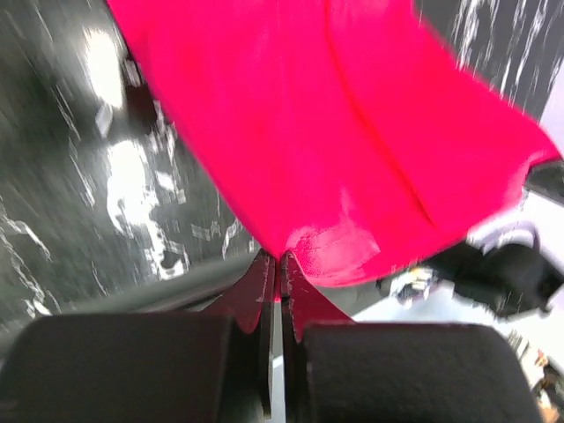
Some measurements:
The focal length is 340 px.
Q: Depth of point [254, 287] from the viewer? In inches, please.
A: 3.9 in
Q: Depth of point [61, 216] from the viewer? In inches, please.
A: 8.2 in
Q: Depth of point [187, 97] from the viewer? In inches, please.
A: 8.2 in
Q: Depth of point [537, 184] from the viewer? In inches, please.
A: 8.2 in
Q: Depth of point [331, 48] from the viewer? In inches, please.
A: 10.0 in
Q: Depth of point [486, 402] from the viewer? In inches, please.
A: 1.1 in
